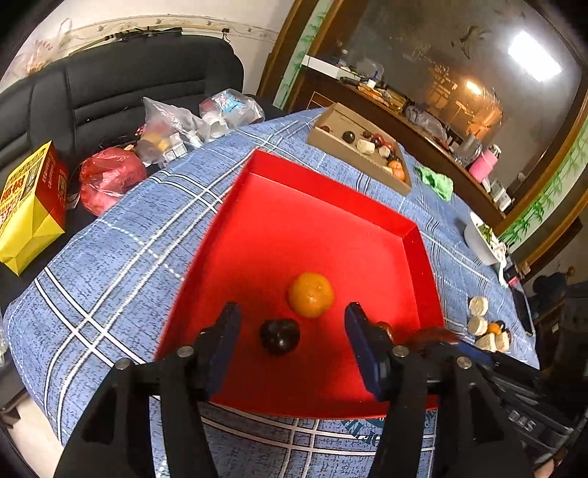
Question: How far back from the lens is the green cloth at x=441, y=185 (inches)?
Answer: 20.9 inches.

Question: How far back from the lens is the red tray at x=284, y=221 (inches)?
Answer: 9.0 inches.

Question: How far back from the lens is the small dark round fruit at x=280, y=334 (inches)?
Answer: 5.3 inches.

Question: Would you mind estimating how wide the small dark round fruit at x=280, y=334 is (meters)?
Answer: 0.026 meters.

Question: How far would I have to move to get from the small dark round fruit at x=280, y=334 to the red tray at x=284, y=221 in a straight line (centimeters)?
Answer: 12.4 centimeters.

